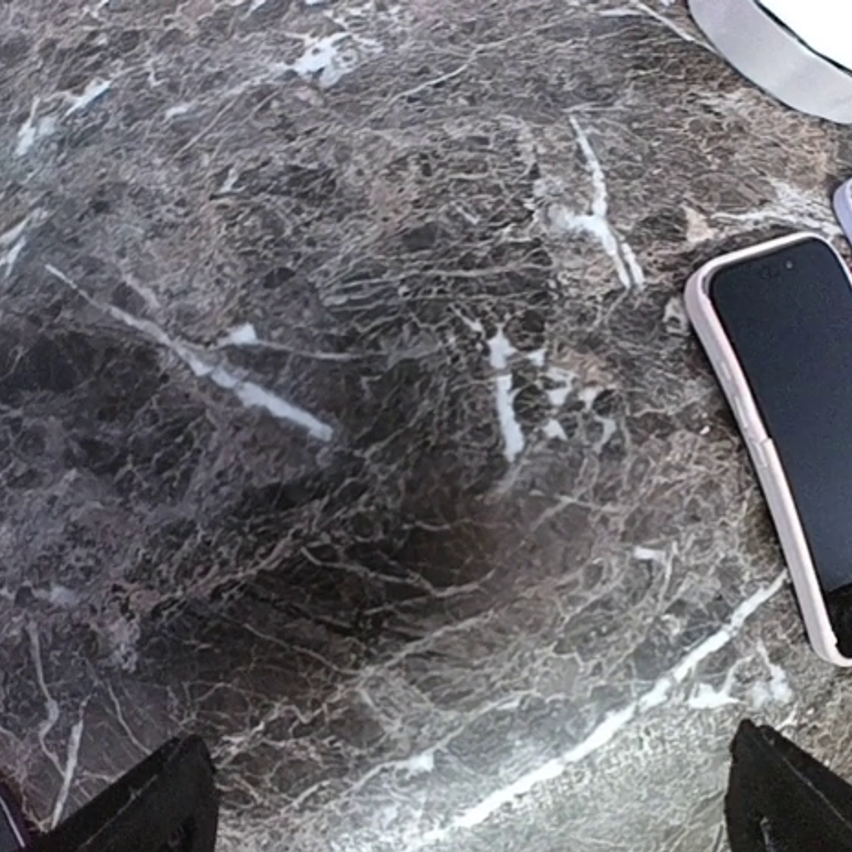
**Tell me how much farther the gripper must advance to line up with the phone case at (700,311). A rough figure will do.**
Around 0.13 m.

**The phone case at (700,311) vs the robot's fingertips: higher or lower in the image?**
Higher.

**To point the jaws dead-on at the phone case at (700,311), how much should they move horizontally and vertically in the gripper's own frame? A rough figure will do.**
Right by 0.08 m / up by 0.05 m.

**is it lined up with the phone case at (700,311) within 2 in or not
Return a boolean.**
False

